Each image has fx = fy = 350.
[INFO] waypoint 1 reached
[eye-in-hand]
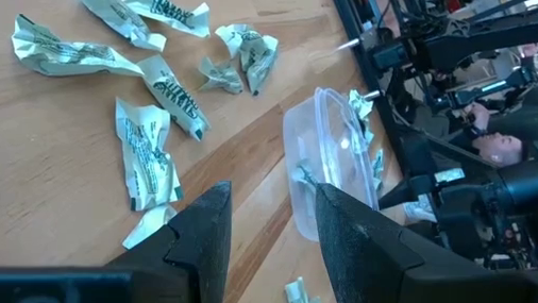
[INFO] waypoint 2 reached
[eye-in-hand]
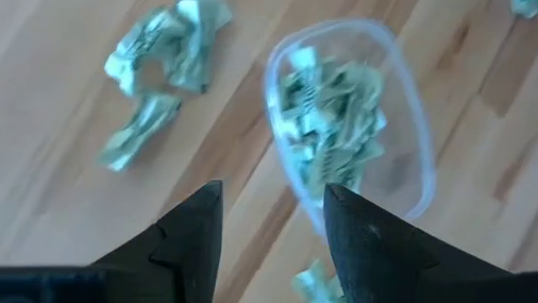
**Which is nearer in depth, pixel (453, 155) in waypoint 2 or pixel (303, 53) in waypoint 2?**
Pixel (303, 53) in waypoint 2.

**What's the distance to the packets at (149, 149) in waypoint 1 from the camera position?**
17.9 centimeters.

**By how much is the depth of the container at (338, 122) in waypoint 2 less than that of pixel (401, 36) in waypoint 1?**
40.8 centimeters.

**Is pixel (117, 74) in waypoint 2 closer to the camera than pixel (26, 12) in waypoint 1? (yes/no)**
No.

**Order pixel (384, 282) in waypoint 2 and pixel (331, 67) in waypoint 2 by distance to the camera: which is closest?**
Pixel (384, 282) in waypoint 2.

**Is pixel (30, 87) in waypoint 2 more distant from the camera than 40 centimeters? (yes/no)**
No.

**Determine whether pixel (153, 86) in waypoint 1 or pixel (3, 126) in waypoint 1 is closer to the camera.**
Pixel (3, 126) in waypoint 1.

